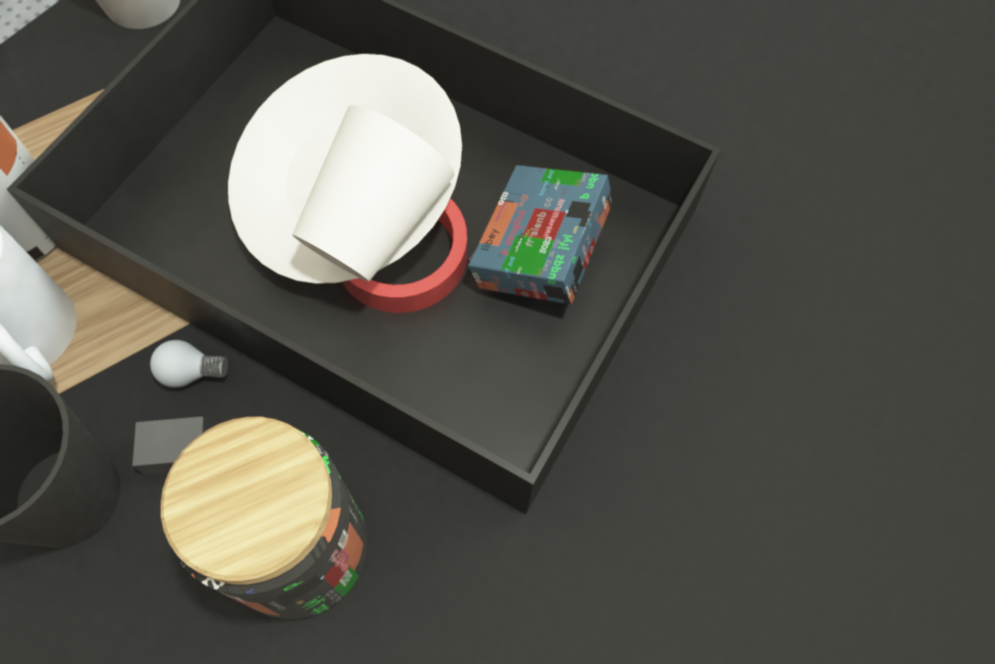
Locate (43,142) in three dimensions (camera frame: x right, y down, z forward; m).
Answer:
(-0.344, -0.143, 0.643)

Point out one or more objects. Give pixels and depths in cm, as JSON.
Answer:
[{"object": "block", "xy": [164, 442], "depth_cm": 52.7}, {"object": "bulb", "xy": [184, 364], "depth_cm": 54.2}]

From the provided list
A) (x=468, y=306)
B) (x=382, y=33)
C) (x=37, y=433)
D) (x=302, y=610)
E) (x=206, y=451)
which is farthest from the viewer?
(x=382, y=33)

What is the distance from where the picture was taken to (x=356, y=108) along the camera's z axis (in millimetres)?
503

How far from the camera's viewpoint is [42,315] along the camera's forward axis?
538 millimetres

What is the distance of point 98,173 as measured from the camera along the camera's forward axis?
598mm

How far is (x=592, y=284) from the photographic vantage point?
59.8 cm

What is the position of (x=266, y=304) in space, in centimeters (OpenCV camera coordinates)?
(-16.0, -1.9, 58.7)

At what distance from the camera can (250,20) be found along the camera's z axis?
0.670 metres

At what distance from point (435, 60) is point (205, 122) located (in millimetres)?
183

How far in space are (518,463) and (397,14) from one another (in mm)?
332

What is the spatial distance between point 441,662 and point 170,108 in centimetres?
44.0

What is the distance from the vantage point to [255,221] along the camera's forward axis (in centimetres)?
58.4

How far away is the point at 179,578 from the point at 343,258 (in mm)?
218

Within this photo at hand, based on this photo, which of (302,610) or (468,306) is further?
(468,306)

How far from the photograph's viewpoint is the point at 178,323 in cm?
58.3

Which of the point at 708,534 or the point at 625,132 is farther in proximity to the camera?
the point at 625,132

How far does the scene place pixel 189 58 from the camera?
62.7 cm
